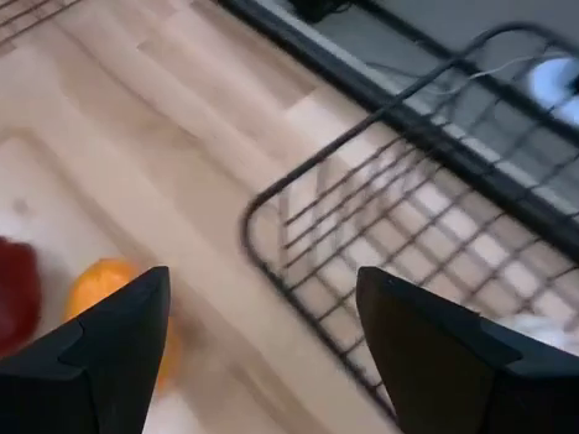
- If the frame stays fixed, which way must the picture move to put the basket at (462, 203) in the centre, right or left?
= left
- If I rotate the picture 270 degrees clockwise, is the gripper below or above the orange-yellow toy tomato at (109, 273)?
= above
